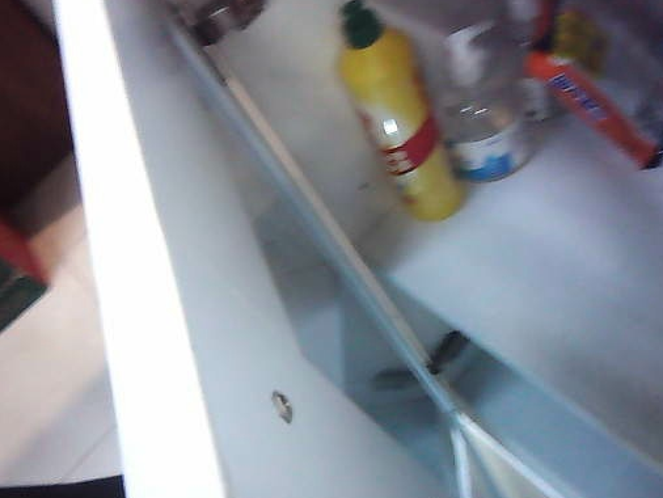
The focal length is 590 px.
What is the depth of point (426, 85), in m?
0.517
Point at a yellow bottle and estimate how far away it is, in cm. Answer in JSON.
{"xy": [379, 71], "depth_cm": 45.0}
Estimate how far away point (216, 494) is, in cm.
8.9
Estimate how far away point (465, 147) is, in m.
0.545
